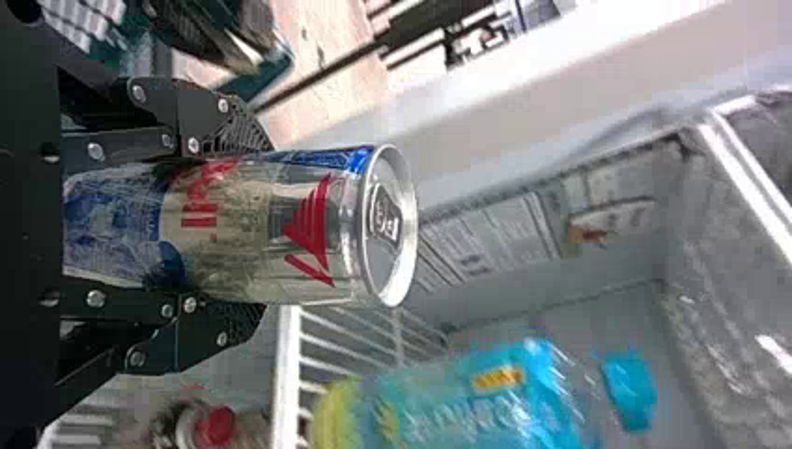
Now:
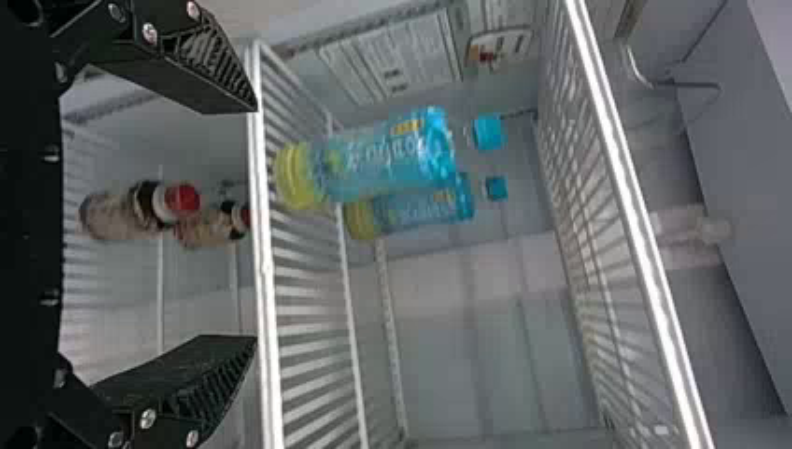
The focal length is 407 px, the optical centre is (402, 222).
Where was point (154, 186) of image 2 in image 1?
[179, 414]
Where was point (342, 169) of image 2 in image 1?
[403, 438]
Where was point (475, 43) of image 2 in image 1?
[577, 223]
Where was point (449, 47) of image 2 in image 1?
[542, 229]
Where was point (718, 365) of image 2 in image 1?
out of view
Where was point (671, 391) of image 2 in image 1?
out of view
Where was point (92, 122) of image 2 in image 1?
hidden
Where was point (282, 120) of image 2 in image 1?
[331, 339]
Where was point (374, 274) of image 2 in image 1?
out of view
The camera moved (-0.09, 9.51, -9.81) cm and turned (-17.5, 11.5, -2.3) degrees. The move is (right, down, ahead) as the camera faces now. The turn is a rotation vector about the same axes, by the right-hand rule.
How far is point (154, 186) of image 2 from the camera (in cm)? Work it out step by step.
In image 1: (179, 414)
Lens distortion: small
With the camera's turn undone = (179, 414) rotated by (17.5, -11.5, 2.3) degrees = (81, 282)
Disparity in y = 282 - 186 = 96 px
Pixels from centre = 282 - 222 = 60 px
Depth = (focal length * move down - pixels from centre * move ahead) / disparity = (407 * 9.51 - 60 * (-9.81)) / 96 = (3870.57 - (-588.6)) / 96 = 4459.17 / 96 = 46.4 cm
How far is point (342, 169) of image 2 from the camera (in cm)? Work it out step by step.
In image 1: (403, 438)
Lens distortion: small
With the camera's turn undone = (403, 438) rotated by (17.5, -11.5, 2.3) degrees = (318, 298)
Disparity in y = 298 - 169 = 129 px
Pixels from centre = 298 - 222 = 76 px
Depth = (focal length * move down - pixels from centre * move ahead) / disparity = (407 * 9.51 - 76 * (-9.81)) / 129 = (3870.57 - (-745.56)) / 129 = 4616.13 / 129 = 35.8 cm
